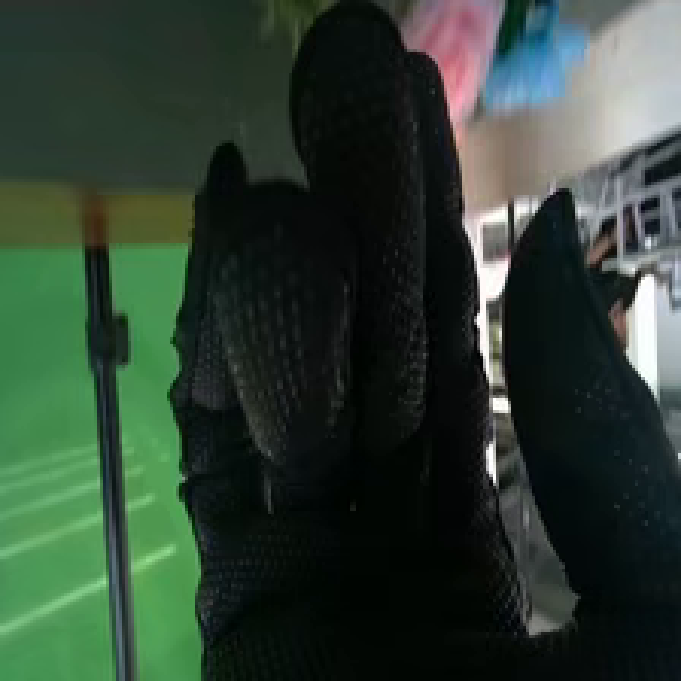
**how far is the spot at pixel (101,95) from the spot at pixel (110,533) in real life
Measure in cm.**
27.7 centimetres

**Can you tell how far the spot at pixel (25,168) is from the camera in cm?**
20.7 centimetres

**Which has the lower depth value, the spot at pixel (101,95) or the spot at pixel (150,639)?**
the spot at pixel (101,95)

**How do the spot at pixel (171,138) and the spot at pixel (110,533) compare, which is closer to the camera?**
the spot at pixel (171,138)

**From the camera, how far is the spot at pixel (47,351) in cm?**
94.4 centimetres

